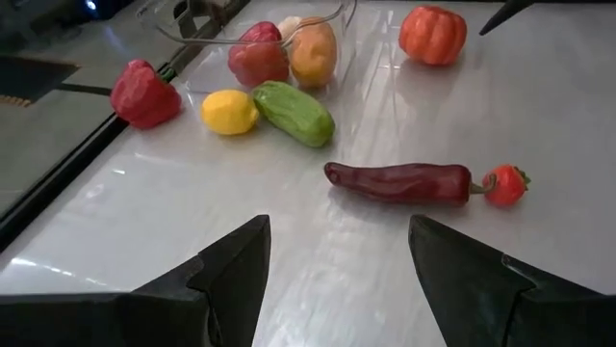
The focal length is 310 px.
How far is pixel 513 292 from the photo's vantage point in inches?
2.29

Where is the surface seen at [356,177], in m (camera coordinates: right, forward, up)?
(0.041, 0.280, -0.001)

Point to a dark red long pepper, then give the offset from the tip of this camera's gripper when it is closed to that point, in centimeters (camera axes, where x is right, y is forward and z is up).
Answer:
[399, 181], offset (6.6, 15.8, 1.5)

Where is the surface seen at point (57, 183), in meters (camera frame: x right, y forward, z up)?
(-0.293, 0.355, -0.008)

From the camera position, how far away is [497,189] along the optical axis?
0.862 ft

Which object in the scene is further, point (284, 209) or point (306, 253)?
point (284, 209)

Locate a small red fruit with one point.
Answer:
(505,186)

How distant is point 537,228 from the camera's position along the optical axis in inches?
10.18

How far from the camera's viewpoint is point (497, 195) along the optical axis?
0.264 metres

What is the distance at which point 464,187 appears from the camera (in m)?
0.256

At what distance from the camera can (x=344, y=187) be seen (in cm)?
28.9

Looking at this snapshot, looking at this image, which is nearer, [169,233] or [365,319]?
[365,319]

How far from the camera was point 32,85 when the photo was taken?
91.23 inches

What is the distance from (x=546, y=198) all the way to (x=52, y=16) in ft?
12.921

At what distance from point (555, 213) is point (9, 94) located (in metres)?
3.207

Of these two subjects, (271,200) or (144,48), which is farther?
(144,48)

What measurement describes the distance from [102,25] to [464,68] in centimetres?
346.9

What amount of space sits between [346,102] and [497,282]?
348mm

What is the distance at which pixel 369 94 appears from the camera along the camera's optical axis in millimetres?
395
